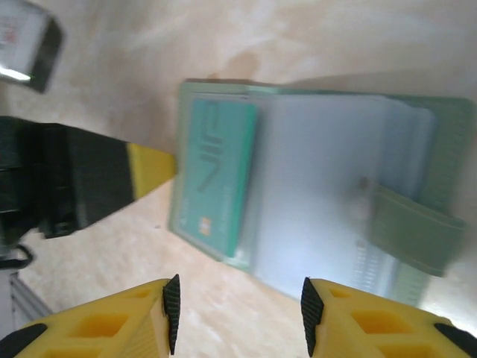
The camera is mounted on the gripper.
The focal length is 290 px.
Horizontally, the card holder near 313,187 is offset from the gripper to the right.
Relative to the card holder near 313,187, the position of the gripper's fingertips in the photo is lower.
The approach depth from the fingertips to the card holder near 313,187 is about 0.051 m.
